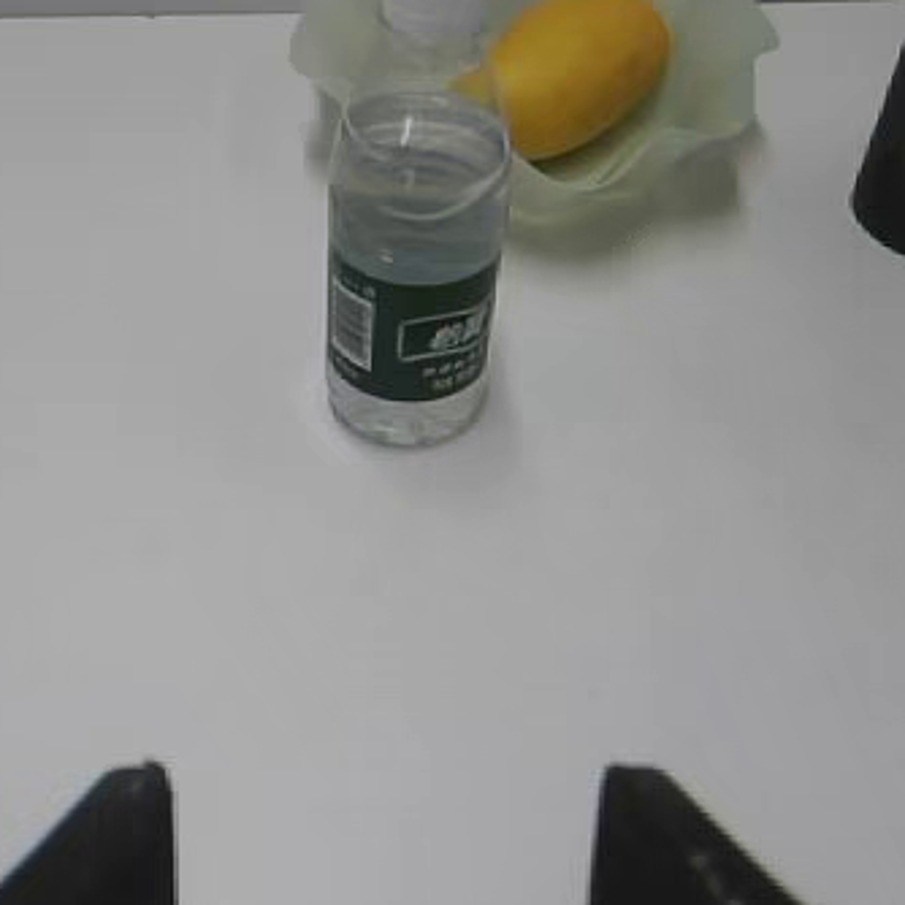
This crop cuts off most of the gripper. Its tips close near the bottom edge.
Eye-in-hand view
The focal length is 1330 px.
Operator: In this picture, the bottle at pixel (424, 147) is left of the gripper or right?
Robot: Right.
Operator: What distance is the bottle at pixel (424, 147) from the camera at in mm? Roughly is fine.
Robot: 404 millimetres.
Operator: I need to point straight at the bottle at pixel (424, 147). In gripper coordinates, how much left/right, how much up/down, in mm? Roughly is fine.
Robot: Right: 18 millimetres and up: 32 millimetres.
